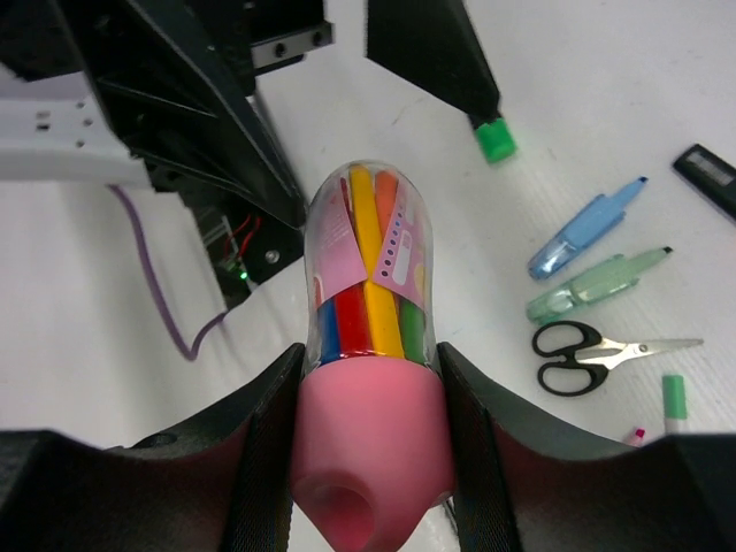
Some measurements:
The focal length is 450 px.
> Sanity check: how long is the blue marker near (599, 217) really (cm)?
about 11.6 cm
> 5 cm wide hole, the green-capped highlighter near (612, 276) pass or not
yes
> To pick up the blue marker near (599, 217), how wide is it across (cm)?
about 2.5 cm
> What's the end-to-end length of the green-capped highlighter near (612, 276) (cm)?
about 11.6 cm
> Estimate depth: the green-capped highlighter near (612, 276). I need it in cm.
about 34.3 cm
